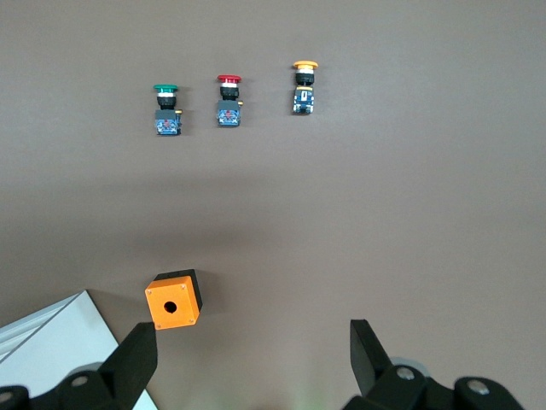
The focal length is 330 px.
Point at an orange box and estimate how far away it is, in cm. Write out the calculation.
Position in the image: (173, 296)
Opposite edges: (169, 272), (178, 326)
Apparent size = sqrt((178 - 169)^2 + (326 - 272)^2) = 55 px
Actual size ≈ 9.6 cm
Distance = focal length * actual size / apparent size = 330 * 9.6 / 55 = 57.6 cm
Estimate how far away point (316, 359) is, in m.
0.65
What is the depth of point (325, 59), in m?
0.53
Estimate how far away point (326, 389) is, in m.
0.67
